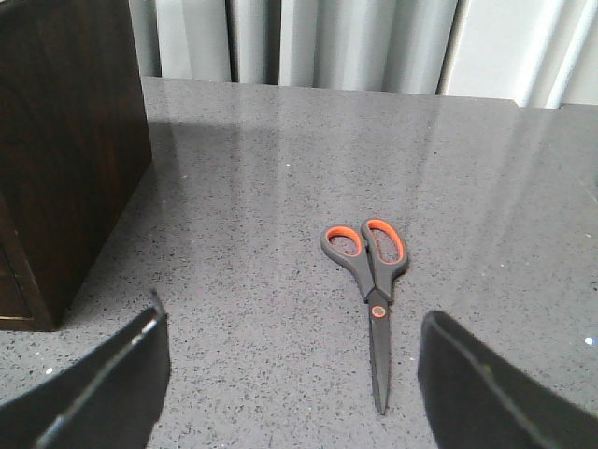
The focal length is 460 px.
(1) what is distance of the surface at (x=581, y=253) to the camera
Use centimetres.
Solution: 43.8 centimetres
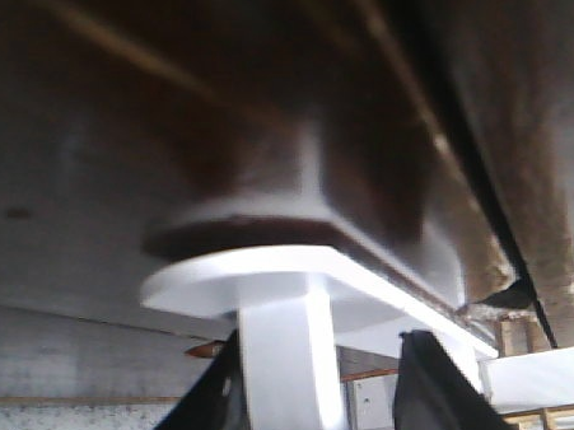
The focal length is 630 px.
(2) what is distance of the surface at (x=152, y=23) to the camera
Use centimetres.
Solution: 4.5 centimetres
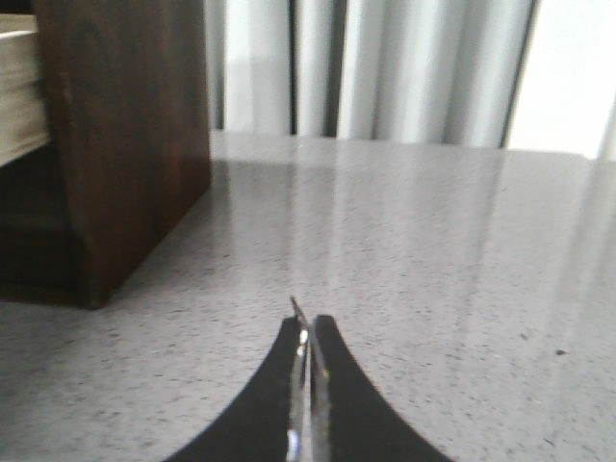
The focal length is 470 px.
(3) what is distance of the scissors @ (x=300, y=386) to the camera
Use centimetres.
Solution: 8.8 centimetres
